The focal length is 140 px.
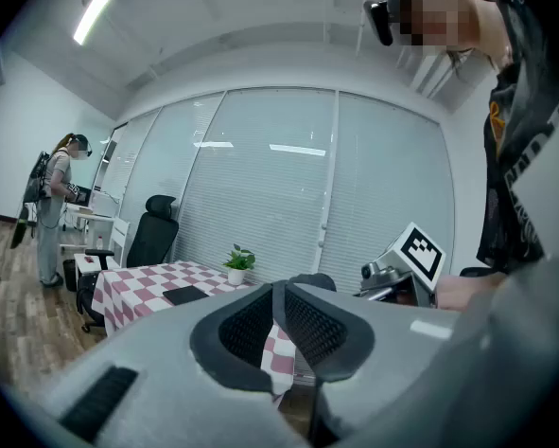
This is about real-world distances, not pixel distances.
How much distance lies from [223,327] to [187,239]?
117.5 centimetres

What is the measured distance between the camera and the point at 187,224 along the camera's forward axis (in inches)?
40.02

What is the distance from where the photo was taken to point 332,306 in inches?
2.85

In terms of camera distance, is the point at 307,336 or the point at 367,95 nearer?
the point at 307,336

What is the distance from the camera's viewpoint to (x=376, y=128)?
0.855 metres

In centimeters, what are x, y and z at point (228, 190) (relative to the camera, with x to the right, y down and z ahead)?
(-37.0, -23.8, 98.2)

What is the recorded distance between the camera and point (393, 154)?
2.692 ft

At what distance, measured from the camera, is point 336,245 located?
831 millimetres

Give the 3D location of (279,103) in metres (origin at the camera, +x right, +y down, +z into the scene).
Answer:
(0.001, -1.035, 0.999)

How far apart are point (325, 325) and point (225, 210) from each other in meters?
1.002

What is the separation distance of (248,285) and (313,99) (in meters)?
1.505

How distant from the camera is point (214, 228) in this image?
97.2 cm

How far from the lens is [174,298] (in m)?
0.435

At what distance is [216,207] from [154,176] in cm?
90.3

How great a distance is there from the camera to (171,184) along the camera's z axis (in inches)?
42.52

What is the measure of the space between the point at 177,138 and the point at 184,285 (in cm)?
143.1

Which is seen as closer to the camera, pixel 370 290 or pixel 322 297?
pixel 322 297

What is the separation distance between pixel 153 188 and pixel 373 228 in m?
1.906

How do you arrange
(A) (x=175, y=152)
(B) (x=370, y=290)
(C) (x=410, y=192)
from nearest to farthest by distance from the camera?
1. (B) (x=370, y=290)
2. (C) (x=410, y=192)
3. (A) (x=175, y=152)

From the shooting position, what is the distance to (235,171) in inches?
38.95

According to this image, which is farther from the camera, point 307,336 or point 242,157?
point 242,157

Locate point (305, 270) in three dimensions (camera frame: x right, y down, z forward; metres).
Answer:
(0.156, 0.285, 0.850)

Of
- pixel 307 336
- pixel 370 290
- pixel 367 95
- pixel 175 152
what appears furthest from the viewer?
pixel 175 152
